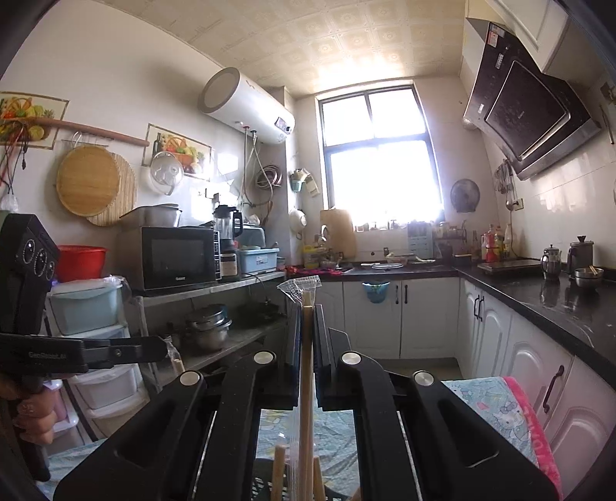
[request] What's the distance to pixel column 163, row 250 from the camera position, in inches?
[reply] 34.0 in
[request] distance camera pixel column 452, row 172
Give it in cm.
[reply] 176.0 cm
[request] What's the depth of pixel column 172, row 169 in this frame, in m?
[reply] 1.197 m
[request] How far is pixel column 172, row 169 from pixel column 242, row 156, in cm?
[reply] 84.4 cm
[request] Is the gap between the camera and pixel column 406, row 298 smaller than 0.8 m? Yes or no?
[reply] no
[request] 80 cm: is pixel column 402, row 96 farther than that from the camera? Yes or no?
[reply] yes
